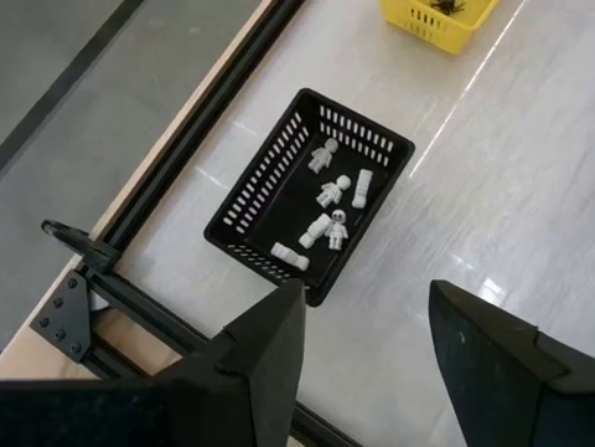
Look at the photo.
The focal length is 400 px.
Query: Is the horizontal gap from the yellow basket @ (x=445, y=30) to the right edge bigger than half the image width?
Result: No
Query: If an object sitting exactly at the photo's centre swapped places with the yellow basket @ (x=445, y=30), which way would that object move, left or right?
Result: Right
